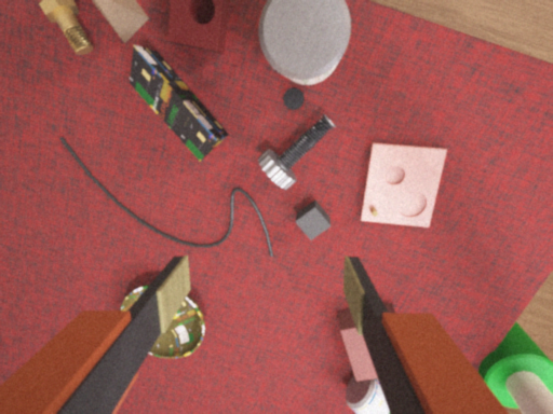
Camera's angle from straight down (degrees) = 20
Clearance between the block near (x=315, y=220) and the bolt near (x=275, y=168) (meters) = 0.035
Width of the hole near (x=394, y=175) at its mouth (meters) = 0.022
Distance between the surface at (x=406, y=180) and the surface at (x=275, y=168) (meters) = 0.150
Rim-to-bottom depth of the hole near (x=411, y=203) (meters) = 0.004
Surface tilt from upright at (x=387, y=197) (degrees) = 90
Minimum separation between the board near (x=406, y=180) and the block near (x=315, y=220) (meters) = 0.036
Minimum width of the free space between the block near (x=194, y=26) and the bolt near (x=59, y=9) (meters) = 0.091
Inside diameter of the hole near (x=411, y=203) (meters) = 0.033
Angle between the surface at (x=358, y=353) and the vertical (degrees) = 90
